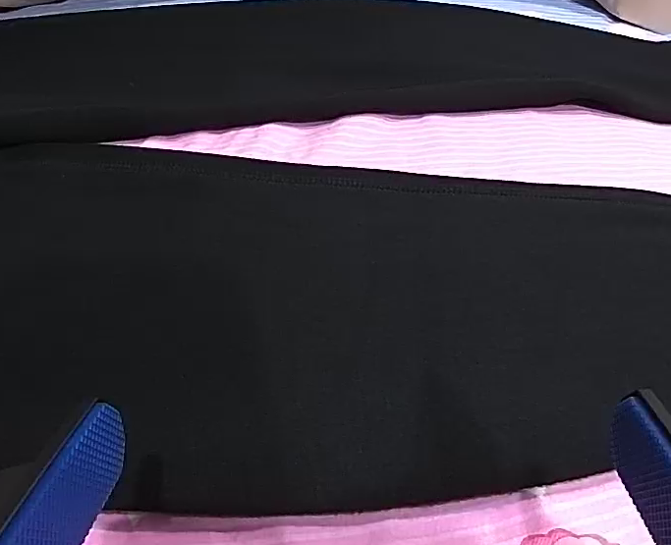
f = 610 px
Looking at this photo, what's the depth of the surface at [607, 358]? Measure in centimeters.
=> 19.7 centimetres.
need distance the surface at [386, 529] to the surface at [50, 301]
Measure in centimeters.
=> 13.8 centimetres.
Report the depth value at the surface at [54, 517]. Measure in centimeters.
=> 8.7 centimetres.
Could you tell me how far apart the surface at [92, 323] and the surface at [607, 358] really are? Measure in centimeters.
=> 17.8 centimetres.
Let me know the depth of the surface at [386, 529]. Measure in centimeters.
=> 16.0 centimetres.
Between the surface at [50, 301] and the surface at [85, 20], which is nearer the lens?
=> The surface at [50, 301].
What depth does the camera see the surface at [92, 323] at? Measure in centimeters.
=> 19.7 centimetres.
